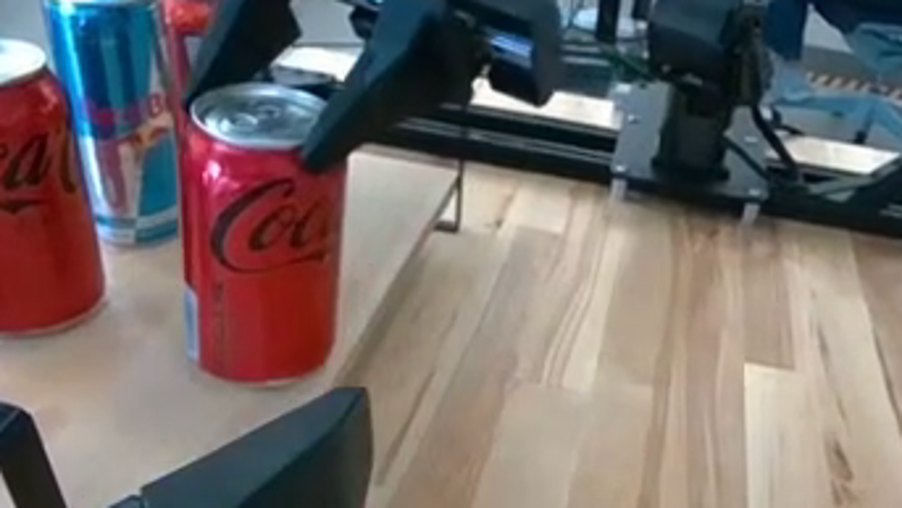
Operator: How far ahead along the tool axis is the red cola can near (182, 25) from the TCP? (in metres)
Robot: 0.377
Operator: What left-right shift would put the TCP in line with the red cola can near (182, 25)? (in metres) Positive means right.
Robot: -0.226
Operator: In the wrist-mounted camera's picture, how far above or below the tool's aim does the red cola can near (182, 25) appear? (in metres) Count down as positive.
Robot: -0.028
